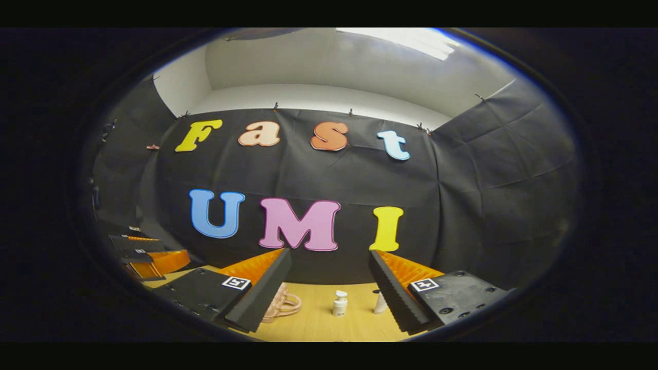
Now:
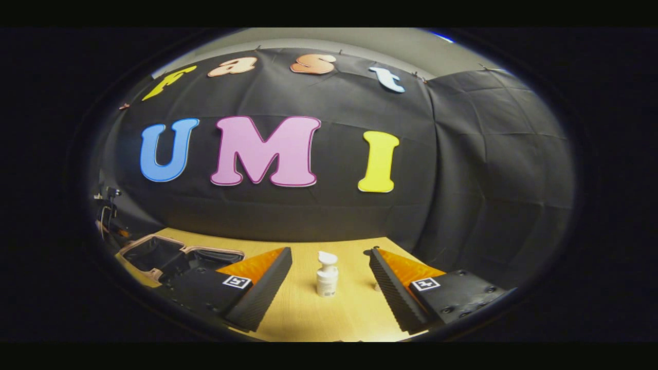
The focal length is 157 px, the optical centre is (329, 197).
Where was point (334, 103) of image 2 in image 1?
[350, 185]
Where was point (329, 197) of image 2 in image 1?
[347, 258]
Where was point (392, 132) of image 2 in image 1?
[397, 205]
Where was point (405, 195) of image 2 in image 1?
[410, 250]
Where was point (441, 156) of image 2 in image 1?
[443, 212]
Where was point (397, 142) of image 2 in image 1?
[401, 212]
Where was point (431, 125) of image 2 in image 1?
[435, 186]
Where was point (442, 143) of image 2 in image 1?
[444, 201]
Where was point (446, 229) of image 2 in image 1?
hidden
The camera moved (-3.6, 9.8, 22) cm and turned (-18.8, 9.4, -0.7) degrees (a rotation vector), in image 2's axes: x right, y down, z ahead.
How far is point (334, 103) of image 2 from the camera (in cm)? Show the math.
In image 1: (350, 185)
Lens distortion: too large to triangulate
Depth ≈ 48.6 cm
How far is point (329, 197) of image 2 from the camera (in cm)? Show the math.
In image 1: (347, 258)
Lens distortion: too large to triangulate
Depth ≈ 57.9 cm
